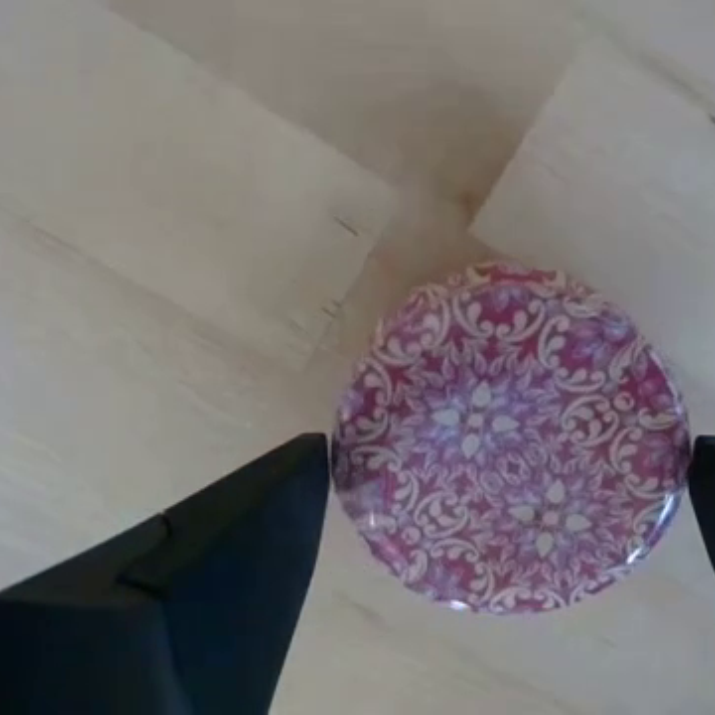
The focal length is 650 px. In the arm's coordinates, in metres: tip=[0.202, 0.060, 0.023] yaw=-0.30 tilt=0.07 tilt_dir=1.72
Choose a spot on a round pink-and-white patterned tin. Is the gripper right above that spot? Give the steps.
Round pink-and-white patterned tin: pixel (511, 437)
Where the gripper would land: (518, 462)
Error right in the image ≈ -0.002 m
Error up in the image ≈ 0.009 m
Image right, in the arm's axes = (cos(yaw), sin(yaw)) = (cos(-0.30), sin(-0.30)) = (0.955, -0.296)
Image up, in the arm's axes = (-sin(yaw), cos(yaw)) = (0.296, 0.955)
Move = error right * image right + error up * image up = -0.002 * (0.955, -0.296) + 0.009 * (0.296, 0.955) = (0.001, 0.009) m
New position = tip + move = (0.202, 0.060) + (0.001, 0.009) = (0.203, 0.069) m
Length of the move = sqrt(0.001^2 + 0.009^2) = 0.009 m
Lined up (within 0.02 m)? 0.009 < 0.02, so yes
